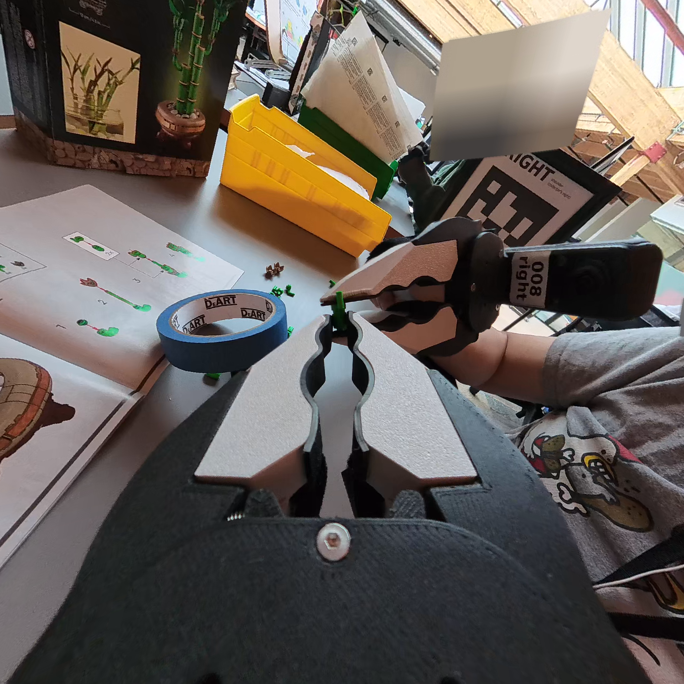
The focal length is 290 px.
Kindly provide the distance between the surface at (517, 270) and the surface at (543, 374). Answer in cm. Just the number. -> 25.2
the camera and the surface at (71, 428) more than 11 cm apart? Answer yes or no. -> Yes
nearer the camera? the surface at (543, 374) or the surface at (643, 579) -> surface at (643, 579)
